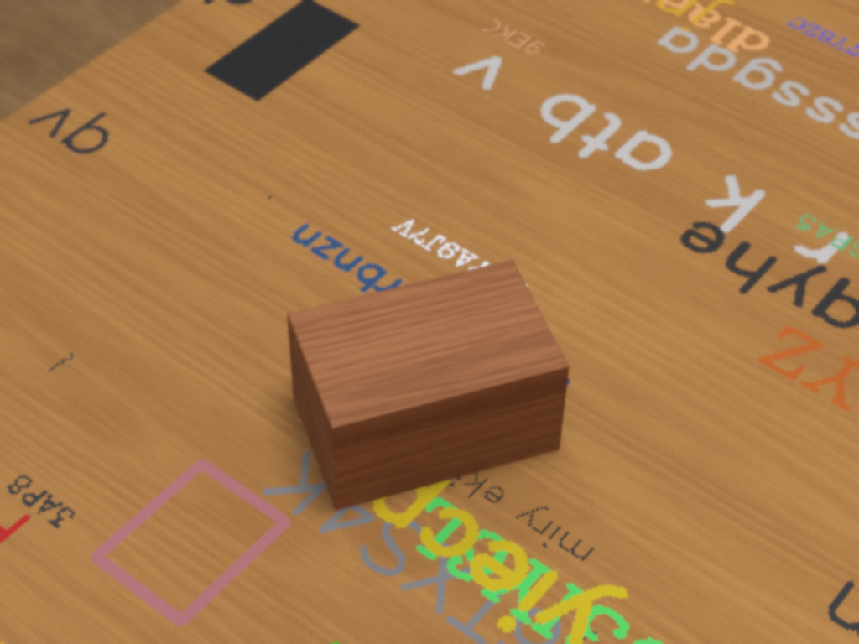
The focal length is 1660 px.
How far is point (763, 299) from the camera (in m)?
0.390
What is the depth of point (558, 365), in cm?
33.9
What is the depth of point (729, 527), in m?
0.347
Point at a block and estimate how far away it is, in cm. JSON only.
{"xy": [426, 382], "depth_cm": 33.5}
